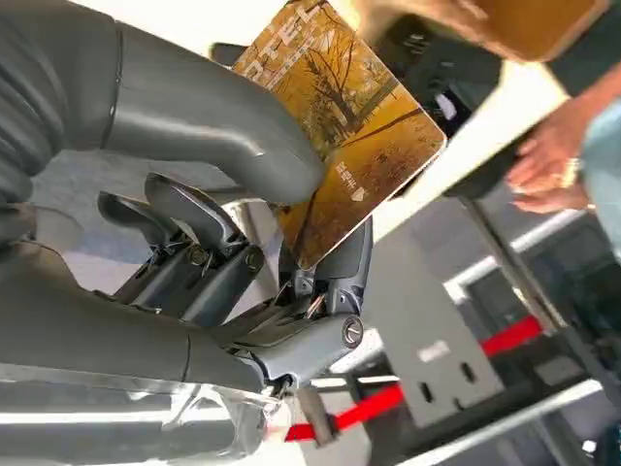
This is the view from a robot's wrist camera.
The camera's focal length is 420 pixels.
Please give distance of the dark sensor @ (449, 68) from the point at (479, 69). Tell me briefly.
Estimated: 4.3cm.
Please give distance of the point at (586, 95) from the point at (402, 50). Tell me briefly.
Estimated: 32.6cm.
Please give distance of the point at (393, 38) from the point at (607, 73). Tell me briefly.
Estimated: 33.3cm.
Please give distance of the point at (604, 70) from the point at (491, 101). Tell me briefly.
Estimated: 14.4cm.
